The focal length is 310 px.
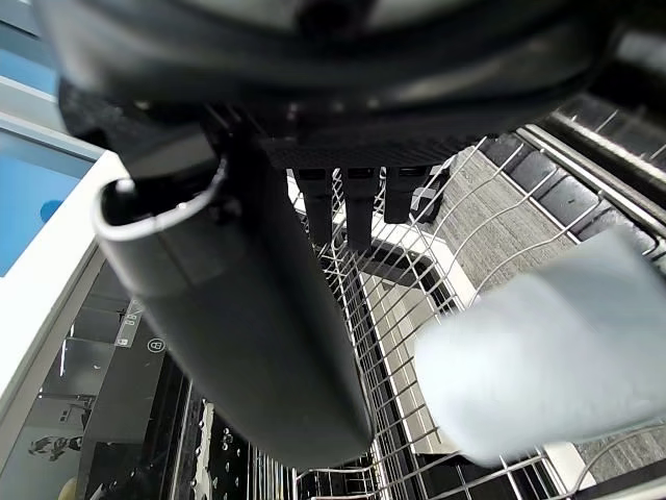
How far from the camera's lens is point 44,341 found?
0.800 feet

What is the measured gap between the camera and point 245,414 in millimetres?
68

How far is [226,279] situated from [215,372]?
2.1 cm

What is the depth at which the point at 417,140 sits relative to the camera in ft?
0.22

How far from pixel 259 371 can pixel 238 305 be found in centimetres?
1.6

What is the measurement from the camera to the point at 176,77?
0.151 ft

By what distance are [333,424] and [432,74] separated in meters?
0.08

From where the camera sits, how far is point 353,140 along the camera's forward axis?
61mm

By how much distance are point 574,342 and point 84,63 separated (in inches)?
6.71

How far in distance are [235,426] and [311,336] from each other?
0.093ft

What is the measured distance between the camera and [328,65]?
1.81 inches

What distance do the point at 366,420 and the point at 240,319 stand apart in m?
0.05

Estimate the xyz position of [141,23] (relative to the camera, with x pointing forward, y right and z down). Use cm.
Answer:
(4.1, -2.6, -3.1)

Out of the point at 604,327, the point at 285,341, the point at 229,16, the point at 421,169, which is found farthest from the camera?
the point at 604,327

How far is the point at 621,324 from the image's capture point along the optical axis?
0.12m

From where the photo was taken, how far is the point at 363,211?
5.30 inches

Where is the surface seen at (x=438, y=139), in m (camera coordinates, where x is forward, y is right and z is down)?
(0.067, 0.022, -0.025)

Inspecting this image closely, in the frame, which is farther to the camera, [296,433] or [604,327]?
[604,327]

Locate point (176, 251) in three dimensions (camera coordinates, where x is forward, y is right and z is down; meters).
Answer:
(0.048, -0.025, -0.001)

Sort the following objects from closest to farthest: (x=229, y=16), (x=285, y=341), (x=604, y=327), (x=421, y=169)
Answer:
(x=229, y=16)
(x=285, y=341)
(x=421, y=169)
(x=604, y=327)

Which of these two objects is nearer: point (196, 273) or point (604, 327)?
point (196, 273)

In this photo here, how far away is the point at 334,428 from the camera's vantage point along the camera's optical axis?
78 mm

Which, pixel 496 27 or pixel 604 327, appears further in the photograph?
pixel 604 327
